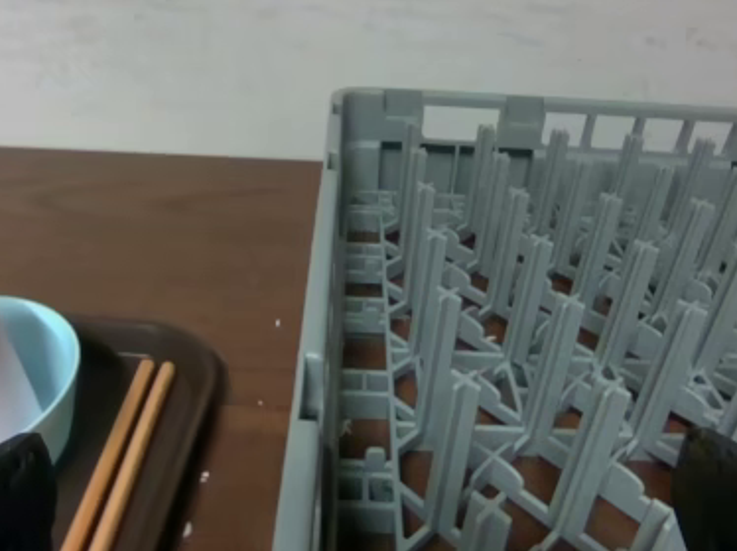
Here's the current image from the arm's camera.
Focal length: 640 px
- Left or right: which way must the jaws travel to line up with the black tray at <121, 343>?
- left
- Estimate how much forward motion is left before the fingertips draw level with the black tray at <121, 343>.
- 23.9 cm
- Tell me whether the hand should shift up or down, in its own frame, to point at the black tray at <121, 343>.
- down
